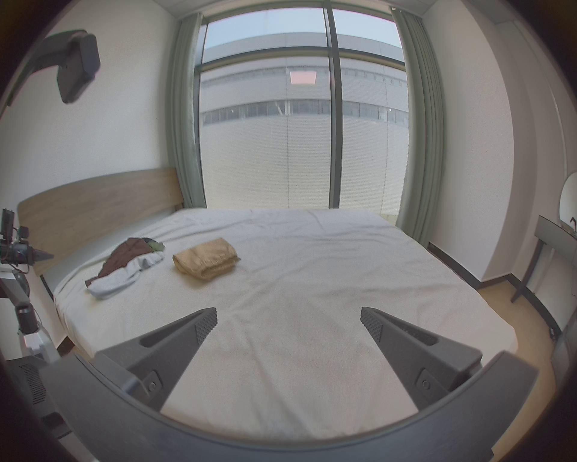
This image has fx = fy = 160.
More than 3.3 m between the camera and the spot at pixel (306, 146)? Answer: no
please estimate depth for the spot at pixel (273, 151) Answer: around 1.44 m
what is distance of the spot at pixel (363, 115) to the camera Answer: around 1.16 m
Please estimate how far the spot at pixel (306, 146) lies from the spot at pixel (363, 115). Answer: around 0.63 m
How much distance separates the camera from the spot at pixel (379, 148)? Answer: around 1.24 m
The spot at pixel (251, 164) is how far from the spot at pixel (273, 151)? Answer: around 0.25 m
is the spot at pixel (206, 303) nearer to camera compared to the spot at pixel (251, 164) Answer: yes
